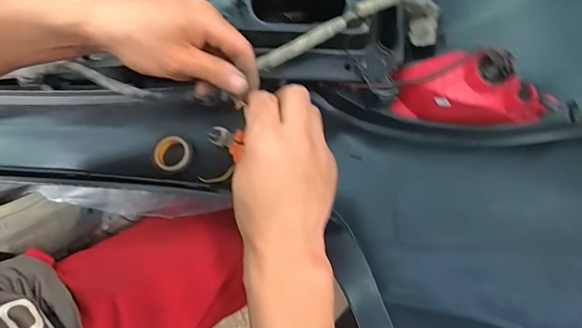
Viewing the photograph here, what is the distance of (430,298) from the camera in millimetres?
405

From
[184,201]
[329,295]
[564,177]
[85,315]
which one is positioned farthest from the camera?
[184,201]

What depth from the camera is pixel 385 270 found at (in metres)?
0.428

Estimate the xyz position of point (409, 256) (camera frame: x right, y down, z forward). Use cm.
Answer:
(13.2, 10.3, 42.7)

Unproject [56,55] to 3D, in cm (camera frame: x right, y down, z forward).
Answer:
(-20.5, -9.4, 33.5)

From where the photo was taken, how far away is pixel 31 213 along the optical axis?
0.517 m

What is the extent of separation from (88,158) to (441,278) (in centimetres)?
48.7

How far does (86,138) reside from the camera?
548mm

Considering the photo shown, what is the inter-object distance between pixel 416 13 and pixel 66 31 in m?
0.364

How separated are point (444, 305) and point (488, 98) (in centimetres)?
21.4

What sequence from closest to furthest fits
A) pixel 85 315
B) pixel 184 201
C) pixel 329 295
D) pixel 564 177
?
pixel 329 295
pixel 564 177
pixel 85 315
pixel 184 201

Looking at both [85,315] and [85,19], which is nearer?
[85,19]

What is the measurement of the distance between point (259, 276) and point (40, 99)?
1.519 ft

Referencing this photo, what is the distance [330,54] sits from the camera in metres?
0.420

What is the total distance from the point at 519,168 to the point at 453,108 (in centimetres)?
9.4

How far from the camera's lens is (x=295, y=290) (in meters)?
0.270

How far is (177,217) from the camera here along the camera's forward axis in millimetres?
523

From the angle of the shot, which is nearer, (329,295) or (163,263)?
(329,295)

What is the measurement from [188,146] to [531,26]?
0.448 m

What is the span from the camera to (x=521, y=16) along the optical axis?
45.1cm

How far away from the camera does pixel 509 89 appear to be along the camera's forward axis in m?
0.365

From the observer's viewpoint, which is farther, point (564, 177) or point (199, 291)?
point (199, 291)

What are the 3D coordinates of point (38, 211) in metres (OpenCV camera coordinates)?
(-0.341, 0.064, 0.518)
